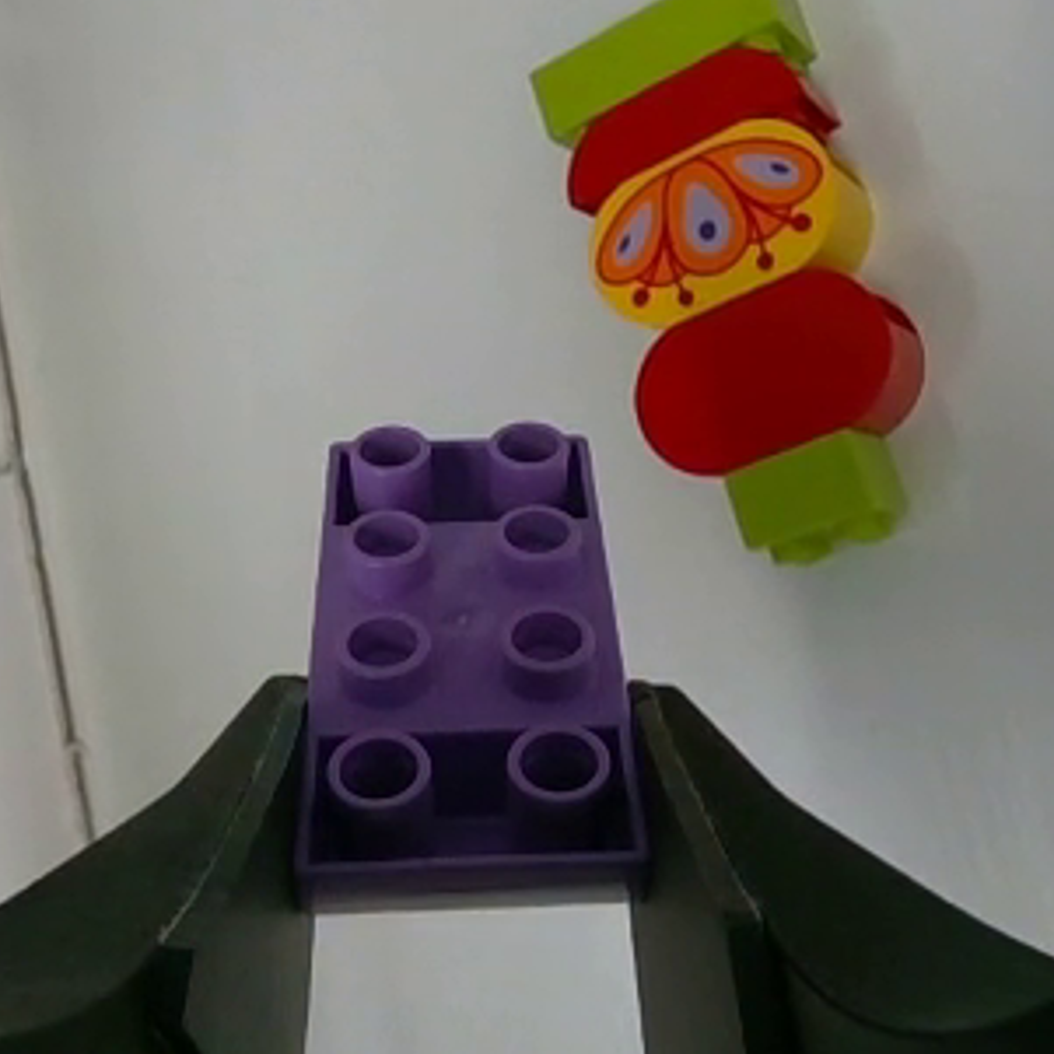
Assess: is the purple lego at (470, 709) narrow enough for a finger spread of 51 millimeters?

Yes.

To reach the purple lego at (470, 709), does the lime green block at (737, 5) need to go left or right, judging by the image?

Left.

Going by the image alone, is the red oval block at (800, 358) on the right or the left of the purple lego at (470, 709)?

Right.

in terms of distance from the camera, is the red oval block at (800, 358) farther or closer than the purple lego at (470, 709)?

Farther.

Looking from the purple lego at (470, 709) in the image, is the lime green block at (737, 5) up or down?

Up.

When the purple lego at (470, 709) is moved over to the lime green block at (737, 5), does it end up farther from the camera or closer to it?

Farther.

